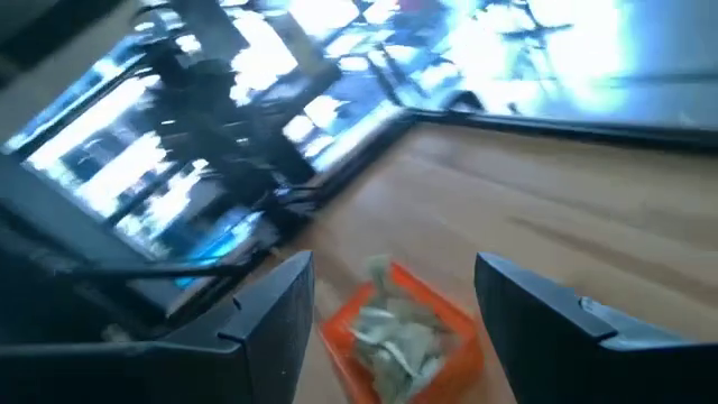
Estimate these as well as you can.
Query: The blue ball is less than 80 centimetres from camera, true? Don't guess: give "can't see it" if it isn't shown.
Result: can't see it
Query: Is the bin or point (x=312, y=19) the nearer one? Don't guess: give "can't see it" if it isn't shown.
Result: the bin
